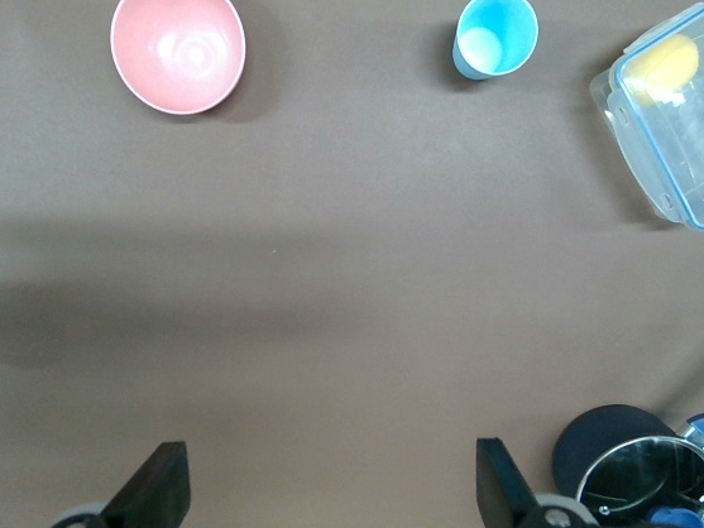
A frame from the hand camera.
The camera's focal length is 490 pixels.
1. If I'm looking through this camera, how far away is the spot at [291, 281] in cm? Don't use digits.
fifty-eight centimetres
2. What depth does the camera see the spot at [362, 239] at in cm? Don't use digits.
fifty-seven centimetres
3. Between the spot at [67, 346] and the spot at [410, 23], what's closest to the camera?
the spot at [410, 23]
